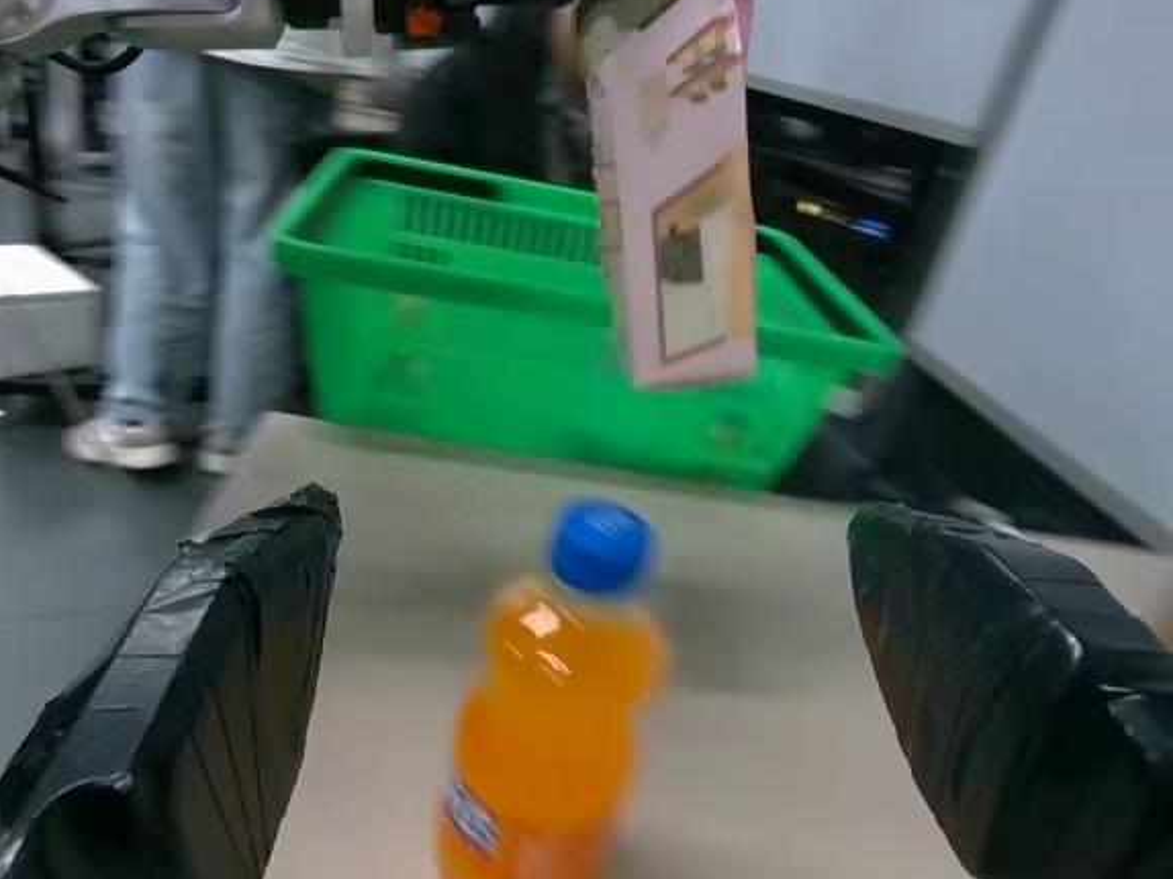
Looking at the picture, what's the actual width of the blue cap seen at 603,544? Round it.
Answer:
approx. 3 centimeters
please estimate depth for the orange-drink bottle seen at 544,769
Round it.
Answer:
approx. 24 centimeters
